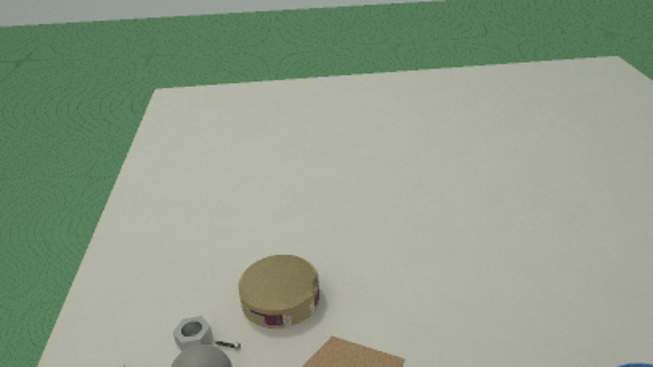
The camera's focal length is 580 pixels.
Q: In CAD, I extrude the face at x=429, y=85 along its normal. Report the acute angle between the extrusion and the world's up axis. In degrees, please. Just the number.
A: 0
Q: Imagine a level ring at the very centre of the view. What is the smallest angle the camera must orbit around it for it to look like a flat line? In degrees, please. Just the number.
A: 33
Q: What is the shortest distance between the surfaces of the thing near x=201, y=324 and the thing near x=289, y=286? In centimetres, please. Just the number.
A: 3.8
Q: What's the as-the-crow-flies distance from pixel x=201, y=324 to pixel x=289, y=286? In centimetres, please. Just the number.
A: 9.6
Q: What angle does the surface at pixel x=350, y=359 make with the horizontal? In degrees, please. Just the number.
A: 20
